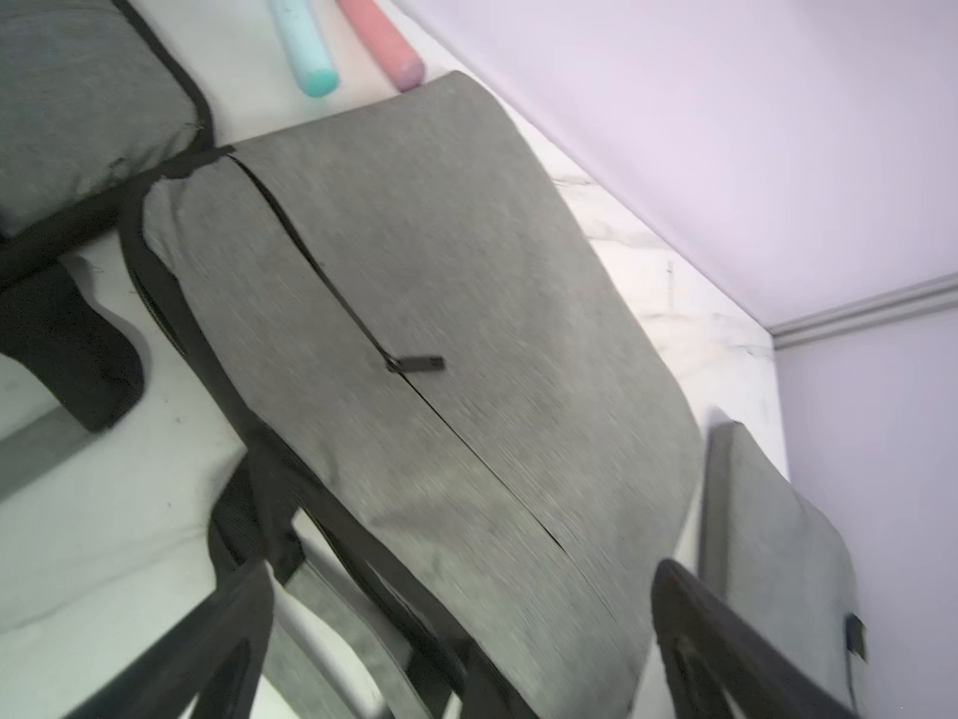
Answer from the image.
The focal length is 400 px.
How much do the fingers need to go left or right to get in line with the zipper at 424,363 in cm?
Left 2.6 cm

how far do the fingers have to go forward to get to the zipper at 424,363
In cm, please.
13.5 cm

